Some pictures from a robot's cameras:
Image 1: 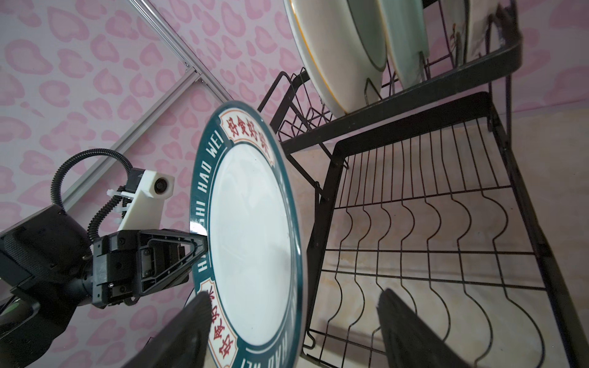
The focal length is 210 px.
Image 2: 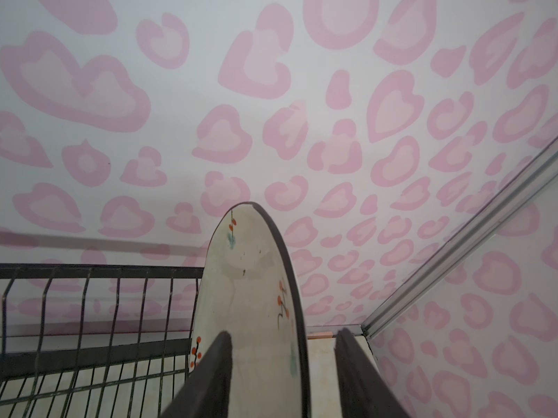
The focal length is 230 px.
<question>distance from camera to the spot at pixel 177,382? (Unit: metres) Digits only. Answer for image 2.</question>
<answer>0.378</answer>
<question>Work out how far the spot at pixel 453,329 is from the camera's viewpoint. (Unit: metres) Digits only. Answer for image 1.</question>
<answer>0.241</answer>
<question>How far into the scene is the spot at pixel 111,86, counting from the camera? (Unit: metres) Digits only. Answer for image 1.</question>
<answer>0.569</answer>
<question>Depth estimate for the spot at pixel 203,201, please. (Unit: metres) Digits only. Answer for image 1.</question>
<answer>0.225</answer>
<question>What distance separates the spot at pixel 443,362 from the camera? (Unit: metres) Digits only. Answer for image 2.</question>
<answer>0.470</answer>
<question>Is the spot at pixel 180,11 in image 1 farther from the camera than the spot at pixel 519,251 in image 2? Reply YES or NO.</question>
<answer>YES</answer>
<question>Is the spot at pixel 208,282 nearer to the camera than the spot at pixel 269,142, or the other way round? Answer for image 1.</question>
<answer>spot at pixel 269,142</answer>
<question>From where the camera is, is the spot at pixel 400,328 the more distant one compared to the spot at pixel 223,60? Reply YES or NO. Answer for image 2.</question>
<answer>YES</answer>
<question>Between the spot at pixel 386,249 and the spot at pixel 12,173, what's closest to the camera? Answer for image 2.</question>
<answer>spot at pixel 12,173</answer>
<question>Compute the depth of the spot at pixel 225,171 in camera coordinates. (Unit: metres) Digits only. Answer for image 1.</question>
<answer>0.194</answer>
